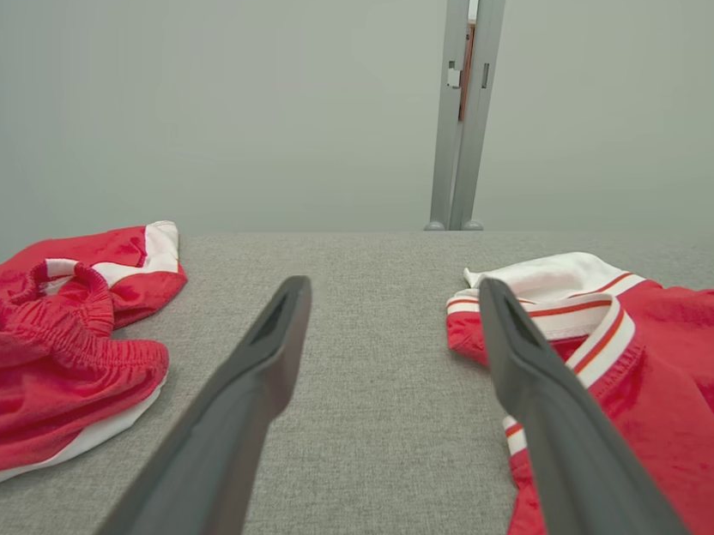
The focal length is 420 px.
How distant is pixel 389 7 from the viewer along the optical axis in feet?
1.874

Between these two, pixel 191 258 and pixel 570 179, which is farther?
pixel 570 179

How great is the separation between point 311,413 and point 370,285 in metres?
0.126

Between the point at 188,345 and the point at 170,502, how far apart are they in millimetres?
233

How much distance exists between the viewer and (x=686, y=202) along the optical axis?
719 mm

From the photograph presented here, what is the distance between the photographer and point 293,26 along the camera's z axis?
583mm

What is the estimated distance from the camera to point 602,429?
0.204 ft

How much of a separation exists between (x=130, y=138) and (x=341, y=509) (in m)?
0.658

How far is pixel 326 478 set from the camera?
0.196 metres

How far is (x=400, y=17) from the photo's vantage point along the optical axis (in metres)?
0.578

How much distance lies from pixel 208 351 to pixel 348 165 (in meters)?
0.477

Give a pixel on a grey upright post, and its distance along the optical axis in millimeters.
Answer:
(463, 102), 641 millimeters

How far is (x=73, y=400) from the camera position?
199 millimetres

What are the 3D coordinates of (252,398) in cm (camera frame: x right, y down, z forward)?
(-1.8, 2.3, 7.4)

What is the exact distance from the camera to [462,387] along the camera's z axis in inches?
9.34

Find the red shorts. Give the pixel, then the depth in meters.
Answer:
(14,358), 0.193 meters

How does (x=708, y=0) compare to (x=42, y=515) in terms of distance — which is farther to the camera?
(x=708, y=0)

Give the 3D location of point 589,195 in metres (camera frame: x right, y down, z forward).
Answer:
(0.410, -0.128, 0.712)

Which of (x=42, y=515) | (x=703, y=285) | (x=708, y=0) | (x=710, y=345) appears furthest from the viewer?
(x=708, y=0)
